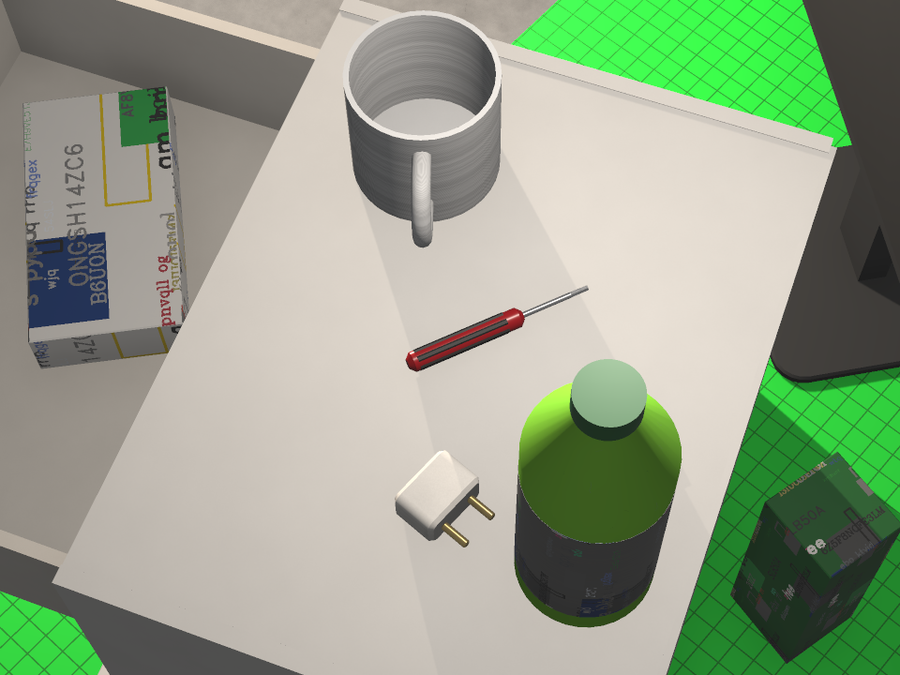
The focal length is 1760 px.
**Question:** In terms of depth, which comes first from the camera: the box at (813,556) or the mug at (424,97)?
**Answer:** mug

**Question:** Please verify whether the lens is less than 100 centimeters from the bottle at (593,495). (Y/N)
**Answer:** Y.

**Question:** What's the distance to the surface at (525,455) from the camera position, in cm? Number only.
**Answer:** 74.0

